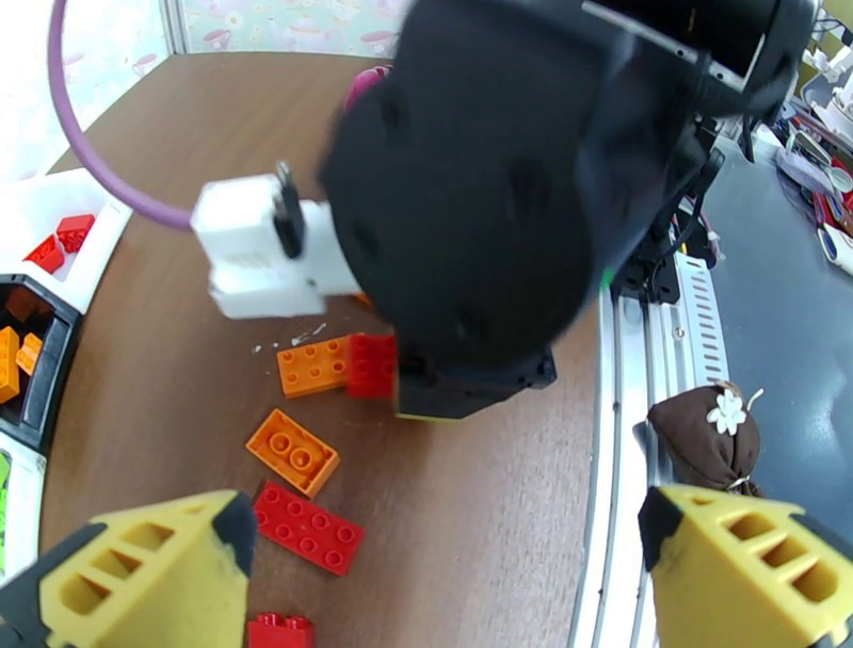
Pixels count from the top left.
Determine how far the end effector tips are from the orange lego near 283,443.
~7.6 inches

What's the planar correction from the current tool axis to the small red lego near 73,230?
13.4 inches to the left and 0.5 inches up

With 1.8 inches more along my pointing direction, would I still be short of the long red lego near 294,522? Return a boolean.
true

Does the end effector need a leftward or rightward shift to align with the long red lego near 294,522?
left

